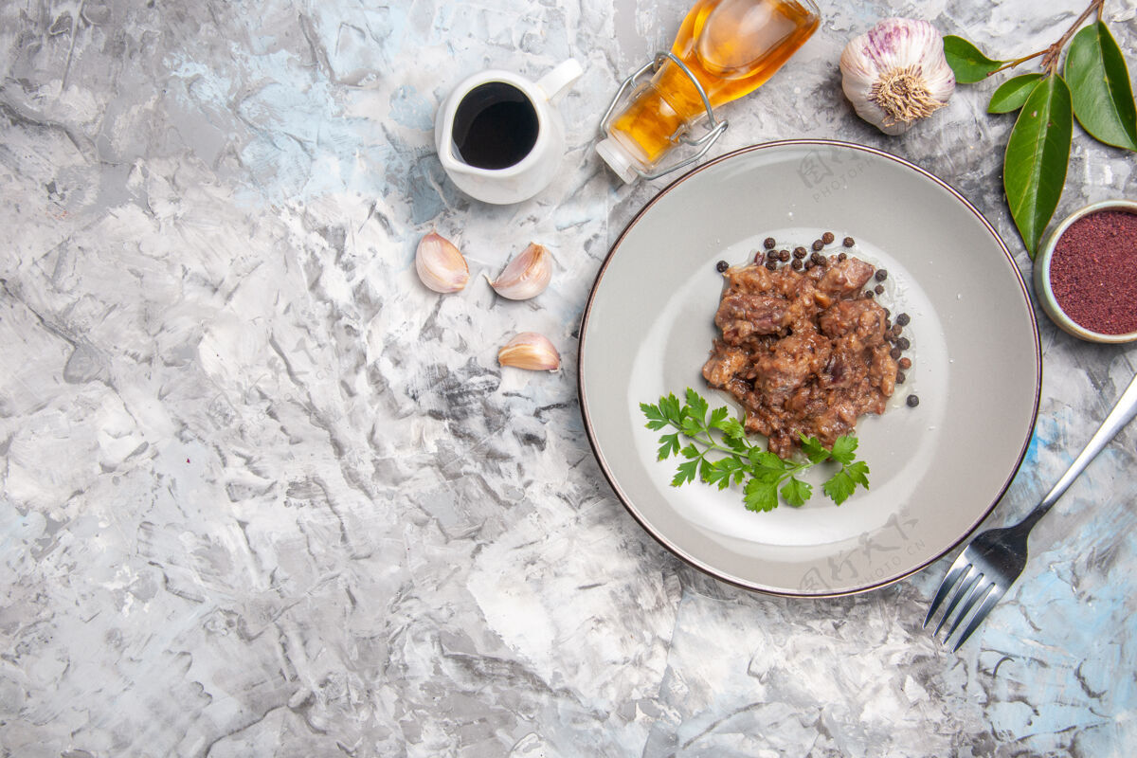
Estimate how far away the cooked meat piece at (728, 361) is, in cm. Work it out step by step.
Opposite edges: (733, 346), (716, 388)
Physical size: about 2.4 cm
Size in the image = sqrt((733 - 716)^2 + (388 - 346)^2) = 45 px
Focal length: about 1400 px
Depth = focal length * physical size / size in the image = 1400 * 2.4 / 45 = 74.7 cm
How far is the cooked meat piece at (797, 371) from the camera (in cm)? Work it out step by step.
Opposite edges: (761, 397), (829, 339)
Physical size: about 4.8 cm
Size in the image = sqrt((829 - 761)^2 + (397 - 339)^2) = 89 px
Depth = focal length * physical size / size in the image = 1400 * 4.8 / 89 = 75.5 cm
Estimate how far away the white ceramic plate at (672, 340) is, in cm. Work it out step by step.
Opposite edges: (578, 366), (1040, 366)
Physical size: about 25.1 cm
Size in the image = 1040 - 578 = 462 px
Depth = focal length * physical size / size in the image = 1400 * 25.1 / 462 = 76.1 cm
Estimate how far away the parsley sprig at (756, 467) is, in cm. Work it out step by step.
Opposite edges: (646, 424), (868, 488)
Physical size: about 12.5 cm
Size in the image = sqrt((868 - 646)^2 + (488 - 424)^2) = 231 px
Depth = focal length * physical size / size in the image = 1400 * 12.5 / 231 = 75.8 cm
